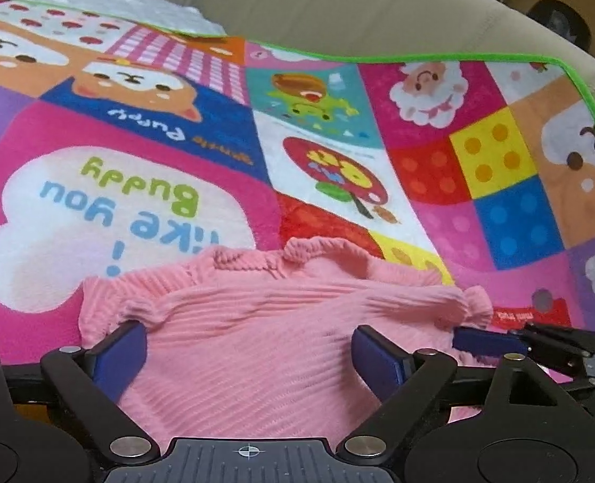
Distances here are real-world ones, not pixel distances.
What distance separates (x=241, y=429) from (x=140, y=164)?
17.6 centimetres

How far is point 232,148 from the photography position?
32.4cm

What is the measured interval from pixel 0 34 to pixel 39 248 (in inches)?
12.68

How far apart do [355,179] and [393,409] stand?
36.9 centimetres

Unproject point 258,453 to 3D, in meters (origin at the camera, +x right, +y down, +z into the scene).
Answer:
(-0.006, 0.036, 0.061)

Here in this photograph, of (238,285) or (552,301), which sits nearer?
(238,285)

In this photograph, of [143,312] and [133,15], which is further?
[133,15]

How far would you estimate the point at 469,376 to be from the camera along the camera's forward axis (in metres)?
0.089

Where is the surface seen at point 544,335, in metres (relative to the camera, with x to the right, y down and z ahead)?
(0.188, 0.070, 0.251)

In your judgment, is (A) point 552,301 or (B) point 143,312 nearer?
(B) point 143,312

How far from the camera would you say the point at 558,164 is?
396 millimetres

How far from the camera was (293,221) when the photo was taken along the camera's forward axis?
27.9cm

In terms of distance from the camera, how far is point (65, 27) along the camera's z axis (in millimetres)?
383

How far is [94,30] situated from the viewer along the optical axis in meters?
0.418

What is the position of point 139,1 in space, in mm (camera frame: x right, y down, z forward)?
(-350, -562, 746)

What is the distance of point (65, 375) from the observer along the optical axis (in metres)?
0.075

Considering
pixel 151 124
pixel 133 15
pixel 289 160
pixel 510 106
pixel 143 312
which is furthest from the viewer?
pixel 133 15

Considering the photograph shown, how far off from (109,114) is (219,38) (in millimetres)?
477

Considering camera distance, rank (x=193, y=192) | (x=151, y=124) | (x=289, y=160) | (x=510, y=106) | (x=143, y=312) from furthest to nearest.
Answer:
(x=510, y=106) > (x=289, y=160) > (x=151, y=124) > (x=193, y=192) > (x=143, y=312)

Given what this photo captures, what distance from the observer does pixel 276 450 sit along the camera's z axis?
6.2 cm

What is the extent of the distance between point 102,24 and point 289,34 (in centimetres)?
40.2

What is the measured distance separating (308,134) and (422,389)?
1.395ft

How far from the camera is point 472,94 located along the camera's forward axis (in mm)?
477
